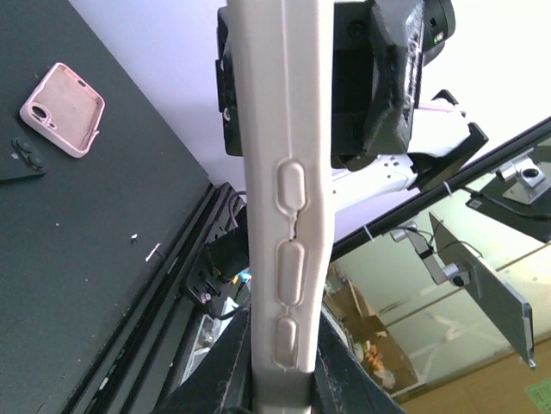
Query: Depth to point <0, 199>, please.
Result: 282 millimetres.
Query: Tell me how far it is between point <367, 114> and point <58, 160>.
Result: 348 millimetres.
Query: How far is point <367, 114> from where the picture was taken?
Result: 158 millimetres.
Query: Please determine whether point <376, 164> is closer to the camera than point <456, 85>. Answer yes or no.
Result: Yes.
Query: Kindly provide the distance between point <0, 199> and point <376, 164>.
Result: 425 millimetres.
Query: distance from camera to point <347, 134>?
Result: 168 millimetres.
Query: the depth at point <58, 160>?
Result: 365 millimetres.
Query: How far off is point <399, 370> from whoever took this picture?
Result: 3620 millimetres.
